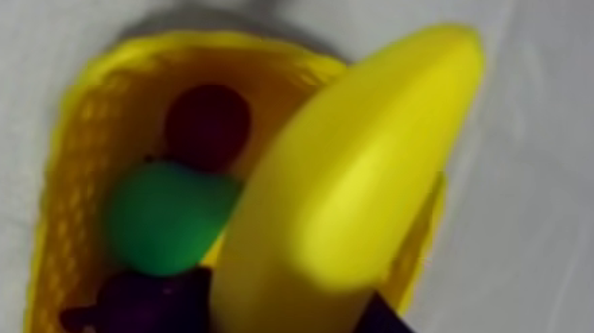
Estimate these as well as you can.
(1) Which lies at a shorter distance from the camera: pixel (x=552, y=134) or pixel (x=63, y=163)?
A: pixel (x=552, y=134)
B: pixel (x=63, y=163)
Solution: B
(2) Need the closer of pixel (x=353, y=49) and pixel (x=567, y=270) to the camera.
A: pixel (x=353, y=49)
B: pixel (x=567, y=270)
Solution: A
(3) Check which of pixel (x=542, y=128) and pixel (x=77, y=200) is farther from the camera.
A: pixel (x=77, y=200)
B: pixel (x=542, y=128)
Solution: B
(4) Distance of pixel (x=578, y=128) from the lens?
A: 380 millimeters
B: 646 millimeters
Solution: A
